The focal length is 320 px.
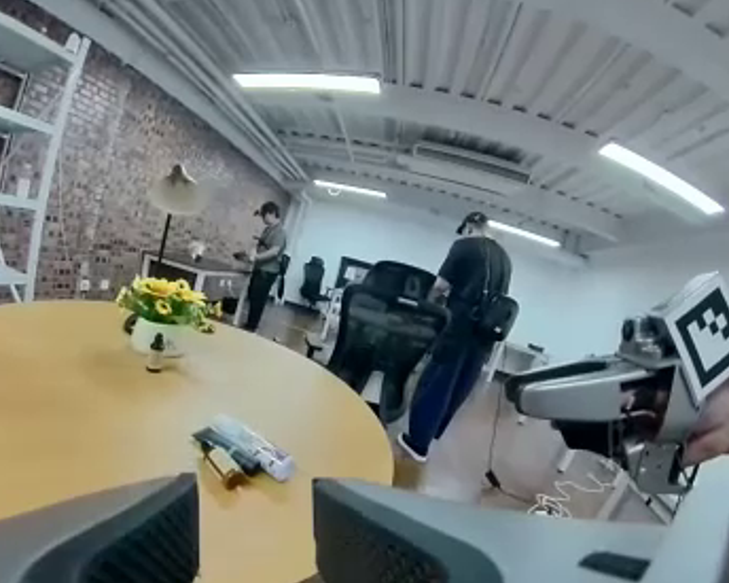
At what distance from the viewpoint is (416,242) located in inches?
223.00

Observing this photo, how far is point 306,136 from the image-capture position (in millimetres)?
4827

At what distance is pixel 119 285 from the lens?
253.0cm

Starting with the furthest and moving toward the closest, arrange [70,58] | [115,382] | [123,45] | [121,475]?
[123,45] > [70,58] > [115,382] > [121,475]

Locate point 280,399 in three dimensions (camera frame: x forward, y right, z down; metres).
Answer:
(0.639, -0.169, 0.232)

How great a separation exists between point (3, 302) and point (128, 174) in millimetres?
1627

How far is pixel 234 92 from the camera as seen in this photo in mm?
2902

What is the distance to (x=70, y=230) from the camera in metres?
1.821

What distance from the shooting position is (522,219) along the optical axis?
5746 millimetres

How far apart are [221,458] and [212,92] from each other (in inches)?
143.13

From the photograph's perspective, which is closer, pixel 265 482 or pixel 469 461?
pixel 265 482

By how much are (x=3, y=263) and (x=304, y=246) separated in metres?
4.719

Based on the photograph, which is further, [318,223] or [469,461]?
[318,223]

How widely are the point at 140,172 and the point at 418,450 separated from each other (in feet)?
11.202

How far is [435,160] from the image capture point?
3.884m

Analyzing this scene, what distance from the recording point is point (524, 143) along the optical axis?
3.099 meters

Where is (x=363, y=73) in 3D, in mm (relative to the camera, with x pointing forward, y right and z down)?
(2099, 80, -1532)

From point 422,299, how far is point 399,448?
133.4cm

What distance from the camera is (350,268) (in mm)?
5478

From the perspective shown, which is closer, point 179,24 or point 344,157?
point 179,24

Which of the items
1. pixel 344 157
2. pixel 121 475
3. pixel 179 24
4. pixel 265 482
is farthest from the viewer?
pixel 344 157

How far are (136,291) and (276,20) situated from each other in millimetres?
2938

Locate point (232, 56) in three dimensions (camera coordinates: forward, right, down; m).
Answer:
(2.844, -1.226, -2.602)
